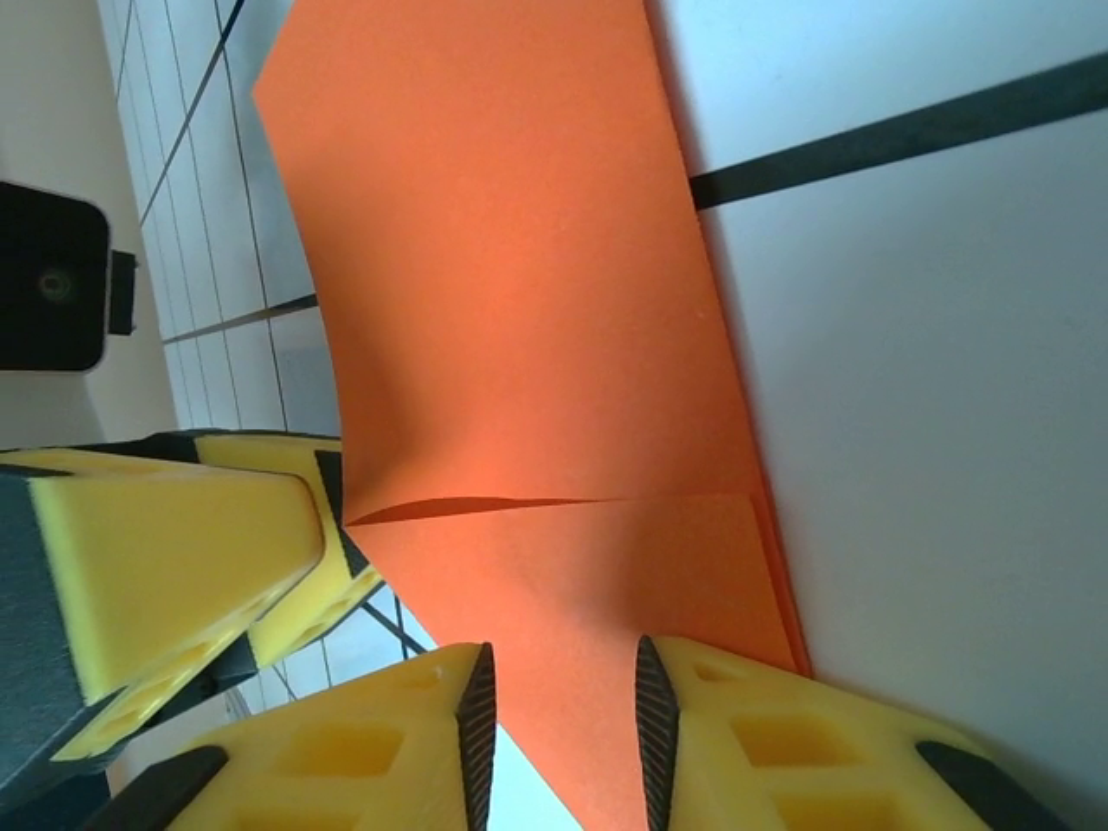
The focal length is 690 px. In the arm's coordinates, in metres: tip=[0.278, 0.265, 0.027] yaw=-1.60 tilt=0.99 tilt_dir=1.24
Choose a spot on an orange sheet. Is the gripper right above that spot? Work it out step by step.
Orange sheet: at (478, 154)
Where the gripper would land: (616, 655)
Offset right in the picture ≈ -0.029 m
Offset up in the picture ≈ 0.072 m
Picture right, in the arm's axes = (cos(yaw), sin(yaw)) = (cos(-1.60), sin(-1.60)) = (-0.029, -1.000)
Picture up, in the arm's axes = (-sin(yaw), cos(yaw)) = (1.000, -0.029)
Move = offset right * picture right + offset up * picture up = -0.029 * (-0.029, -1.000) + 0.072 * (1.000, -0.029) = (0.073, 0.027) m
Goal = tip + move = (0.278, 0.265) + (0.073, 0.027) = (0.351, 0.292) m
Distance to move = sqrt(0.073^2 + 0.027^2) = 0.078 m
Lined up (within 0.02 m)? 0.078 >= 0.02, so no
